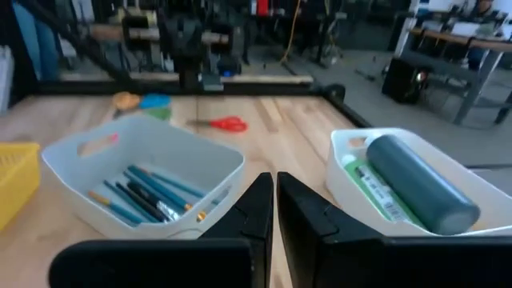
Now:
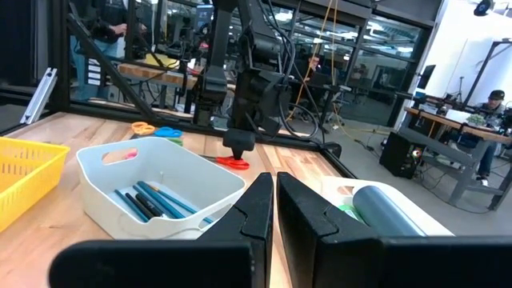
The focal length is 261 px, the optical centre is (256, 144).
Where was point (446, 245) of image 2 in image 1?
on the gripper
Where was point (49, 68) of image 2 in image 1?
[1, 47]
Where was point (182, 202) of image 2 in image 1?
[181, 183]
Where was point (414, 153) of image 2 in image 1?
[418, 77]
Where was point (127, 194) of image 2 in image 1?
[118, 184]
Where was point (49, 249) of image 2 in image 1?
[40, 265]
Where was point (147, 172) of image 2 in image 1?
[136, 154]
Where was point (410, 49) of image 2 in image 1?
out of view
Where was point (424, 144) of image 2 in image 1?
[428, 66]
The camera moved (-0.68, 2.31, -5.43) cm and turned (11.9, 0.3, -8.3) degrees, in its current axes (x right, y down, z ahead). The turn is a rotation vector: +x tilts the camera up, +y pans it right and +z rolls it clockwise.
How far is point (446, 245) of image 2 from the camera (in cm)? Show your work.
Match in image 1: it moves with the camera, so can't triangulate
Depth ≈ 3.5 cm
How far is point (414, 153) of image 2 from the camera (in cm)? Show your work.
Match in image 1: (418, 77)
Lens distortion: small
With the camera's turn undone = (418, 77) rotated by (-11.9, -0.3, 8.3) degrees = (417, 156)
Disparity in x = 417 - 414 = 3 px, too small to triangulate
Depth ≈ 293.8 cm
